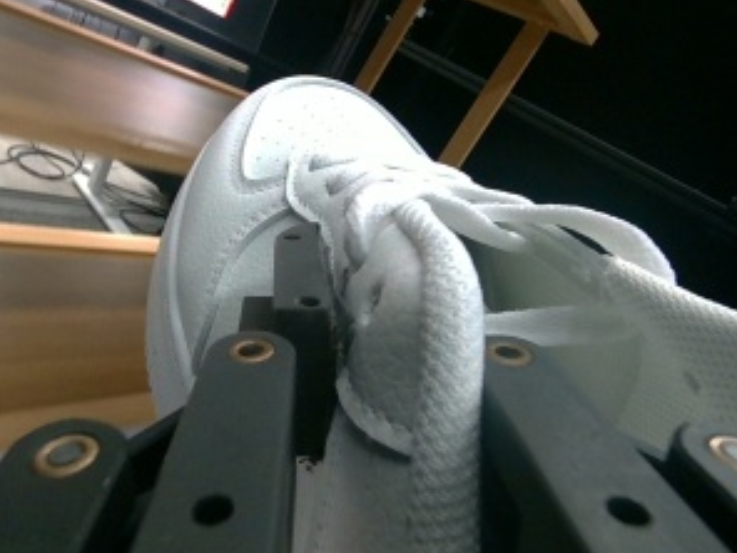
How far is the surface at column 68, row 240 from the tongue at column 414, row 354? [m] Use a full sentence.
A string stretched from the surface at column 68, row 240 to the tongue at column 414, row 354 would measure 0.483 meters.
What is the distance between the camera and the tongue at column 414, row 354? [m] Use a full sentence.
In this image, the depth of the tongue at column 414, row 354 is roughly 0.081 meters.
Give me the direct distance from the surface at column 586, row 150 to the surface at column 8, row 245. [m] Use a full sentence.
The distance from the surface at column 586, row 150 to the surface at column 8, row 245 is 1.197 meters.
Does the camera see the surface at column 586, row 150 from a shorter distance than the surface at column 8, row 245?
No
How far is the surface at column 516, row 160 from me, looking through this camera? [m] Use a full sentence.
The distance from the camera to the surface at column 516, row 160 is 1.368 meters.
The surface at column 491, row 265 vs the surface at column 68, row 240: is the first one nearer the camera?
Yes
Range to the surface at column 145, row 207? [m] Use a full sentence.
The surface at column 145, row 207 appears at a camera distance of 2.021 meters.
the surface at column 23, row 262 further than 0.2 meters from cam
Yes
